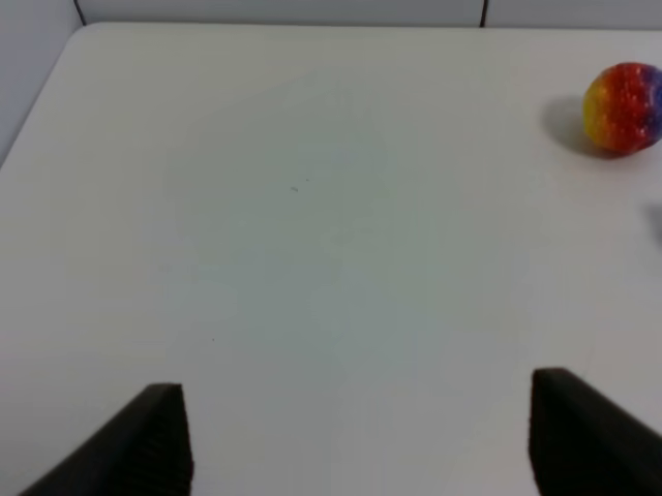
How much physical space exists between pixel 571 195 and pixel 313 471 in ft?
0.88

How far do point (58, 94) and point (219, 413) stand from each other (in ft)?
1.09

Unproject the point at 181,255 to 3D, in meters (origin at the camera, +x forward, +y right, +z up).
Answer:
(0.416, -0.098, -0.007)

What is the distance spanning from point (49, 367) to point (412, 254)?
9.07 inches

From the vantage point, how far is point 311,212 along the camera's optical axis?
44.2 centimetres

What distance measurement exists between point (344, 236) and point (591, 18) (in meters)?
0.34

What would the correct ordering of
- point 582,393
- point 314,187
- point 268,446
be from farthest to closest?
point 314,187
point 268,446
point 582,393

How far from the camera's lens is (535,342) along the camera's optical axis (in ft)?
1.22

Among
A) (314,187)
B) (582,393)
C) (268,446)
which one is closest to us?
(582,393)

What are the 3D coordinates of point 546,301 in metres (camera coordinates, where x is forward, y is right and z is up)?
(0.391, 0.134, -0.035)

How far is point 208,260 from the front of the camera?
0.41m

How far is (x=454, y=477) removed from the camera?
0.32 metres

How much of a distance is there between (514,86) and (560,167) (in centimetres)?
10.4

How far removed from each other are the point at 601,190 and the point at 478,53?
0.613ft

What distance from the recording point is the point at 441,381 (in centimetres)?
35.5

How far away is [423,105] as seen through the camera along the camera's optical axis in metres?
0.52

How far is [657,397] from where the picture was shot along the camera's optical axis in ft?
1.15

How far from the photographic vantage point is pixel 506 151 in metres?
0.48

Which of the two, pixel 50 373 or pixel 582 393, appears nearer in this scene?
pixel 582 393

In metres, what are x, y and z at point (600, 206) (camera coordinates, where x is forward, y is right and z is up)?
(0.446, 0.190, 0.027)

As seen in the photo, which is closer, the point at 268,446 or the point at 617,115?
the point at 268,446

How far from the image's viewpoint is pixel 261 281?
1.320ft

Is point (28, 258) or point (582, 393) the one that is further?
point (28, 258)
